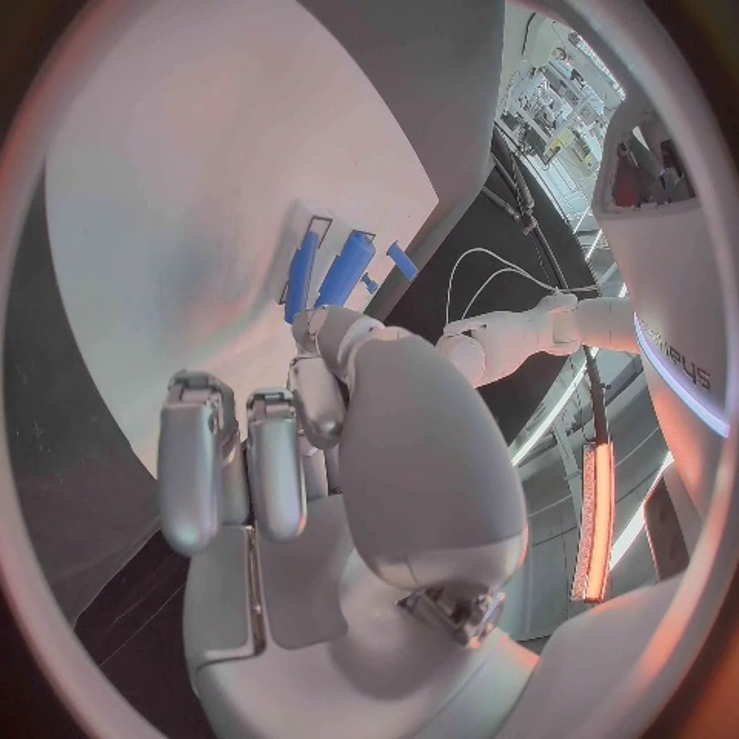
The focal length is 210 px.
How far is the surface at (200,265) located from the surface at (391,250) in cm? Leave out the unit.

21.3

Which is nearest the camera out of the surface at (376,160) and the surface at (314,159)?

surface at (314,159)

So how far away from us is the surface at (391,250) in this picture in cm? Leave out the unit.

23.9

Any idea how far the surface at (473,159) is from the surface at (376,160) in cm? Leave out the unit.

28.2

how far away is the surface at (273,179) from the surface at (314,159)
(Unit: cm) Leave out the unit.

2.4

